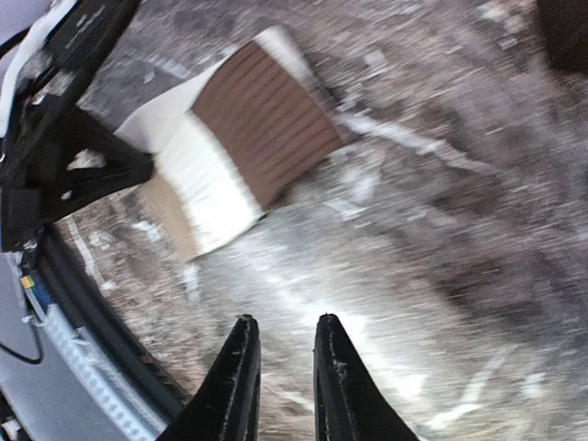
### For this image, determine the depth of the surface at [326, 353]. Give it in inches.
2.4 inches

### Camera distance of the cream sock at [234, 147]? Give it in inches.
6.8 inches

### Seen from the camera, which is farther off, the surface at [60, 61] or the surface at [464, 220]?
the surface at [464, 220]

### From the camera, how far is the surface at [423, 163]? Give it in inches.
5.9 inches

### How far from the camera would you say the surface at [72, 414] is? Give it in inches.
11.0 inches

### I'm wondering how far the surface at [503, 50] is from the cream sock at [234, 147]. Give it in inches.
6.5 inches

### What's the length of the vector from the surface at [60, 61] to the surface at [326, 353]? Give it in inches.
6.4 inches

### Is the surface at [503, 50] less than 3.4 inches out from the lens?
no

